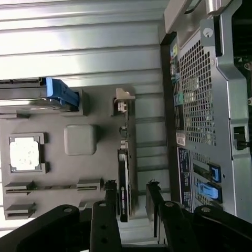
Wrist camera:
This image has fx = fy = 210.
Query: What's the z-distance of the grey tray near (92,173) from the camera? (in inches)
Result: About 13.1 inches.
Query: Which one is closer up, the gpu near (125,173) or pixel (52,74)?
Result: The gpu near (125,173).
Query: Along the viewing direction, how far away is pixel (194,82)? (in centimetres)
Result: About 24.3 centimetres.
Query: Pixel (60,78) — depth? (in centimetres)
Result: About 33.4 centimetres.
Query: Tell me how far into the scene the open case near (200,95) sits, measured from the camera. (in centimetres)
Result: About 23.0 centimetres.
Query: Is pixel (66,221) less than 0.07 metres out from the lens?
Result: No.
